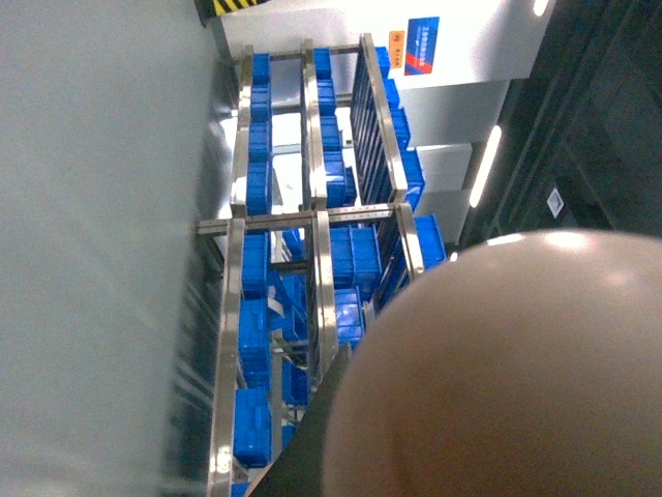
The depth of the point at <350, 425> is 3.0 in.
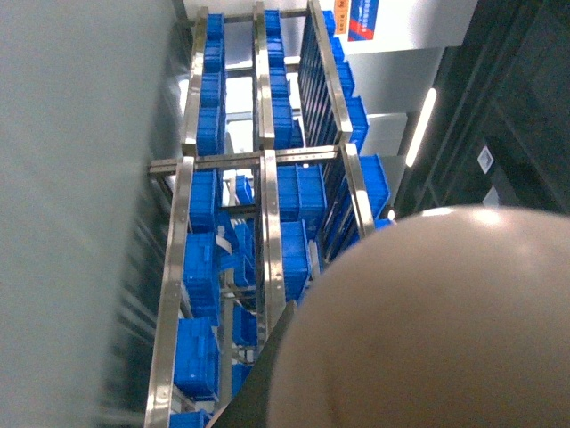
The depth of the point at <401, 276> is 2.6 in.
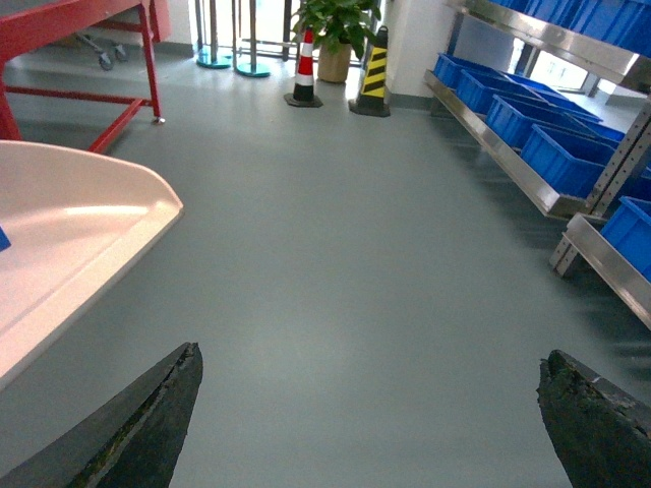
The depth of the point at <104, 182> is 11.7 in.
